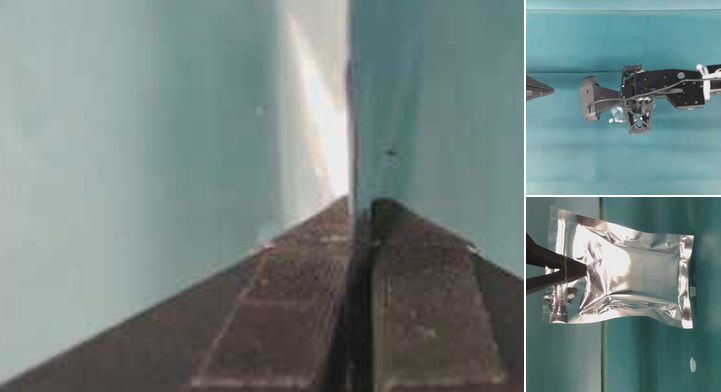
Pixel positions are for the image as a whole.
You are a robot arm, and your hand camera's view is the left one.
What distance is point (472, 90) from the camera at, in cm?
31.1cm.
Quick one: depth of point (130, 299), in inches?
13.4in.
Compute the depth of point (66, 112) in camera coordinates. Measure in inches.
12.3in.
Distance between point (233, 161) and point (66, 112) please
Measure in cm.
4.2cm.
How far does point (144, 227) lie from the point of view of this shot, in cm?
32.8cm.
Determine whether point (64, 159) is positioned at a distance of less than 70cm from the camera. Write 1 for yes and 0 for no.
1
